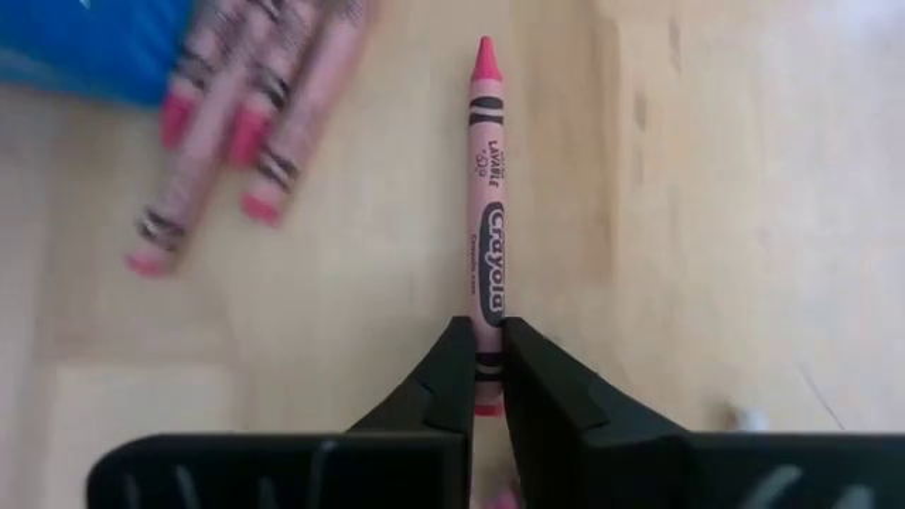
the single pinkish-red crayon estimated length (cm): 9.2
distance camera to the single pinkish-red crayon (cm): 10.9
